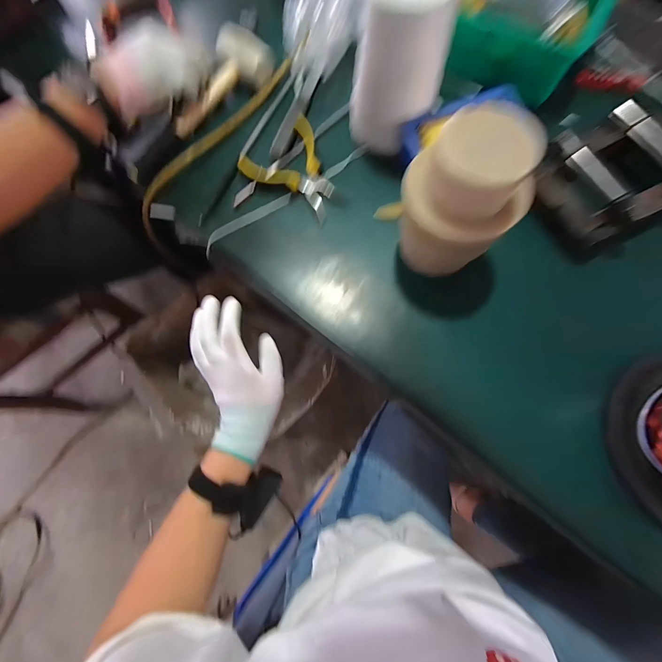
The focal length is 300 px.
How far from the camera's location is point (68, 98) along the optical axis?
352mm

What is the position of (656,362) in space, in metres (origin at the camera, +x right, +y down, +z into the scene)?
(0.348, 0.033, 0.325)

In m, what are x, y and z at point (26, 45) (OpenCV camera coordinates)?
(-0.545, -0.513, 0.545)

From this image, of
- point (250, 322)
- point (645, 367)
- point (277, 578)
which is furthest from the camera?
point (250, 322)

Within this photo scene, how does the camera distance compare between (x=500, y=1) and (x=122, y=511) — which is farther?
(x=122, y=511)

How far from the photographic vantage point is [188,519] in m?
0.333

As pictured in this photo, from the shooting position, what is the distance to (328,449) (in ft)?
3.501

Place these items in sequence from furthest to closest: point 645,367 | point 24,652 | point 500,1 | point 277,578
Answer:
1. point 24,652
2. point 277,578
3. point 500,1
4. point 645,367

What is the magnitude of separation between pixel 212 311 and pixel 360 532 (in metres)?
0.369

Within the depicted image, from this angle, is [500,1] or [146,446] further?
[146,446]

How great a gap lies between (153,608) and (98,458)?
1040 millimetres

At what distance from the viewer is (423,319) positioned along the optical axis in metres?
0.368

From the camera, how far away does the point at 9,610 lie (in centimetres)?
98.2

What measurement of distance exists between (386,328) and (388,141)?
10.49 inches

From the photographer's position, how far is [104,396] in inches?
49.62

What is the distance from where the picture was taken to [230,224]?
15.91 inches

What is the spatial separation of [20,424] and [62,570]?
20.52 inches

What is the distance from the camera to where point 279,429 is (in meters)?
0.631

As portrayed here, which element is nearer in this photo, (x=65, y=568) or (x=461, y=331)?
(x=461, y=331)

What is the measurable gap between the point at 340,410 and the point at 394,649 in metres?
0.907

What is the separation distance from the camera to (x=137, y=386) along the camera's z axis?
0.673 metres

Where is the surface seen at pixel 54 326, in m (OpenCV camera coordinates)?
(-0.683, -0.011, 0.749)

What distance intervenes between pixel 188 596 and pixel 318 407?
2.602ft
